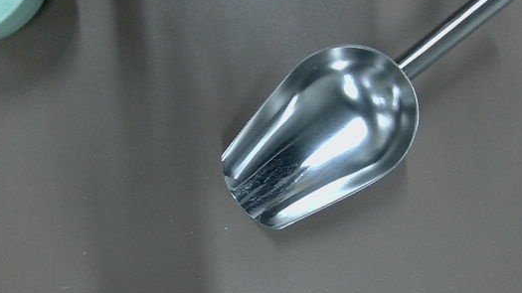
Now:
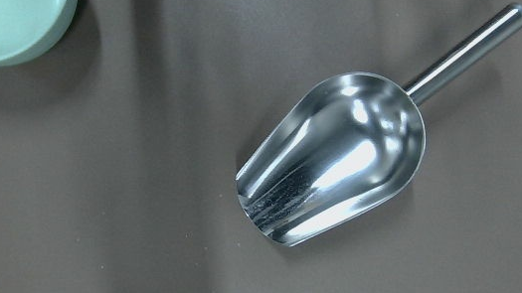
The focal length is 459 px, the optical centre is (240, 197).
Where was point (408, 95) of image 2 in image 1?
[400, 69]
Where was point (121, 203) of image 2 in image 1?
[103, 186]
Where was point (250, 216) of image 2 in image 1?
[237, 198]
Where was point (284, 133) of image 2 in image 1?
[272, 110]
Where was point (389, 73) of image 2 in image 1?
[381, 45]
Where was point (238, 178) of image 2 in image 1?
[223, 158]
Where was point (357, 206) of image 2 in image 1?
[348, 185]
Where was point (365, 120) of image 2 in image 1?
[356, 96]
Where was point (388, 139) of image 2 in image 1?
[380, 116]
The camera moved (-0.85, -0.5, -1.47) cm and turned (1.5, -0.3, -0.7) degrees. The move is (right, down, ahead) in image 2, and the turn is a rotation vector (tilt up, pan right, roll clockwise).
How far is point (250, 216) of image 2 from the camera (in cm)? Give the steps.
Same point in image 1: (237, 198)
Lens distortion: small
Without the rotation = (237, 198) rotated by (-1.5, 0.3, 0.7) degrees = (239, 210)
Parallax in x = 239 - 250 = -11 px
Pixels from centre = 239 - 240 = -1 px
Depth = (focal length · move right - pixels from centre · move ahead) / parallax = (459 · (-0.85) - (-1) · (-1.47)) / (-11) = (-390.15 - 1.47) / (-11) = -391.62 / (-11) = 35.6 cm
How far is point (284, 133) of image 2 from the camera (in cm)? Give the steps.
Same point in image 1: (272, 110)
Lens distortion: small
Without the rotation = (272, 110) rotated by (-1.5, 0.3, 0.7) degrees = (275, 123)
Parallax in y = 123 - 133 = -10 px
Pixels from centre = 123 - 197 = -74 px
Depth = (focal length · move down - pixels from centre · move ahead) / parallax = (459 · (-0.5) - (-74) · (-1.47)) / (-10) = (-229.5 - 108.78) / (-10) = -338.28 / (-10) = 33.8 cm
